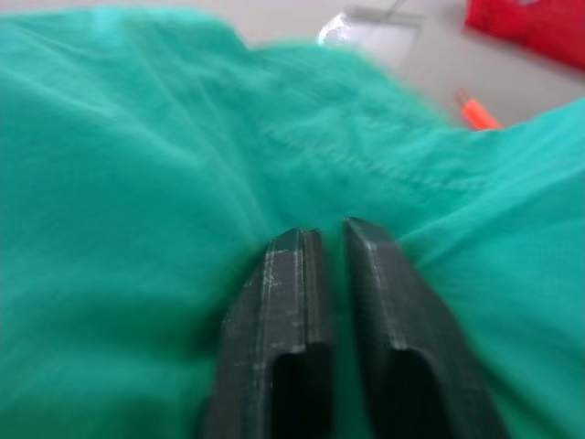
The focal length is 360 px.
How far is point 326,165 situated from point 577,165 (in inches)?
2.63

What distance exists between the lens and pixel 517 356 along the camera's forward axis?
0.074 metres

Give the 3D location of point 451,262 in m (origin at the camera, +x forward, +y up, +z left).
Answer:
(0.090, -0.011, -0.040)

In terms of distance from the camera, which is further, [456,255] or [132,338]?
[456,255]

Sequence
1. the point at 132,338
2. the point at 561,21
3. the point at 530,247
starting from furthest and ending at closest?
the point at 561,21 → the point at 530,247 → the point at 132,338

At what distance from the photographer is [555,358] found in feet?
0.238

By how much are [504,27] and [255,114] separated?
25.5 centimetres

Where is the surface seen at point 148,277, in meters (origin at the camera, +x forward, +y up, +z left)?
(0.068, -0.011, 0.027)

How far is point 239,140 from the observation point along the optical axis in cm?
11.4

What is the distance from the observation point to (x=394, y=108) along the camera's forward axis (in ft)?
0.435

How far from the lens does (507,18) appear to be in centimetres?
27.4

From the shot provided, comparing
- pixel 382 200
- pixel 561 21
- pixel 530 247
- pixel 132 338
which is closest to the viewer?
pixel 132 338

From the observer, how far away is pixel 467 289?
85 mm

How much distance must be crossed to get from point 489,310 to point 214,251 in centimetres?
6.3

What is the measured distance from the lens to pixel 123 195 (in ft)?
0.245

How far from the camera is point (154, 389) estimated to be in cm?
6.1

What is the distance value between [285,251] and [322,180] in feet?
0.146

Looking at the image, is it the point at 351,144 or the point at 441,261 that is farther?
the point at 351,144

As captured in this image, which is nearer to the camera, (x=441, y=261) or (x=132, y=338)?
(x=132, y=338)

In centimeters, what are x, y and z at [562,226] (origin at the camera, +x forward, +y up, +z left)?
(8.7, -0.2, -6.6)

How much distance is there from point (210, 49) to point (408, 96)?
7.7 centimetres

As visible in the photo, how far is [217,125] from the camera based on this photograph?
11.2 cm

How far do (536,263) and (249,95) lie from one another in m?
0.100
